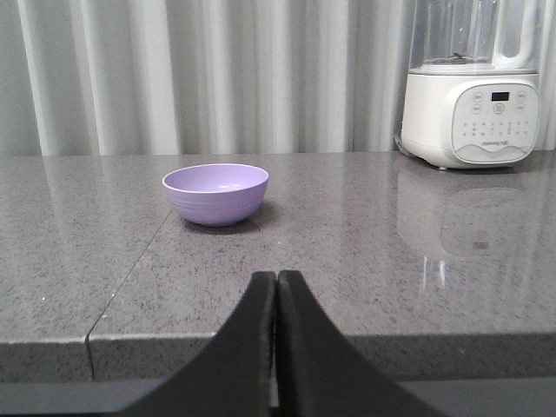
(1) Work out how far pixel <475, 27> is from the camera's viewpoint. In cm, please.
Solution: Approximately 78.5 centimetres.
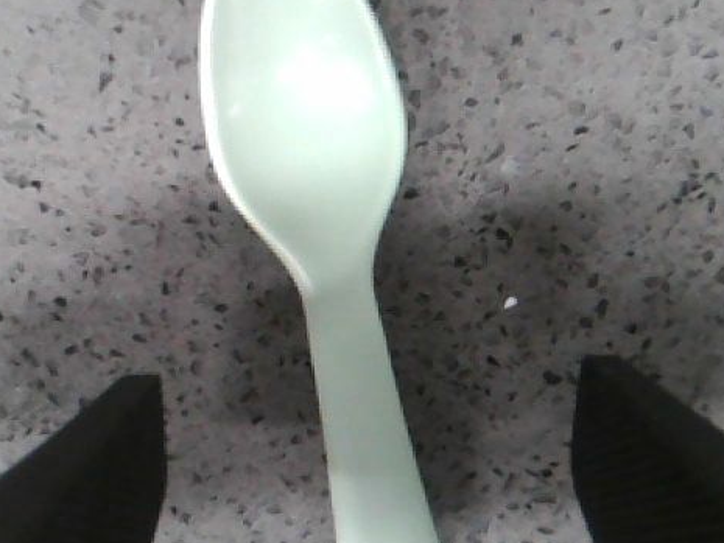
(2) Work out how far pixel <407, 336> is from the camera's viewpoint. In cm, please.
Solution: Approximately 14.6 centimetres.
